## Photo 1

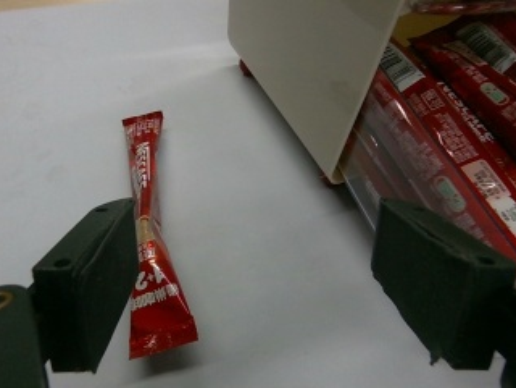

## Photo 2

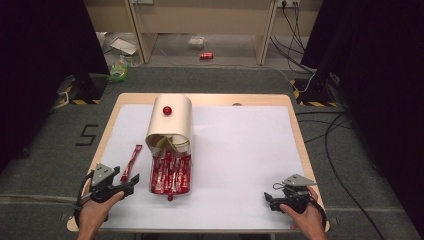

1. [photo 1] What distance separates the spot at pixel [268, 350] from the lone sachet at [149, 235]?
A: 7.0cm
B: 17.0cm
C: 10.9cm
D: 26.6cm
A
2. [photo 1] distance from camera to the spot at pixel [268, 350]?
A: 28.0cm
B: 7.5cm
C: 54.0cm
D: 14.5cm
D
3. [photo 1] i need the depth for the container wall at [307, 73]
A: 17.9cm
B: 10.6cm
A
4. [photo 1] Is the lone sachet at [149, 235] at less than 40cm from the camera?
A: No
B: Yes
B
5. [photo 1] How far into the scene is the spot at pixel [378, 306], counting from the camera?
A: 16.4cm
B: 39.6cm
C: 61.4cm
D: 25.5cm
A
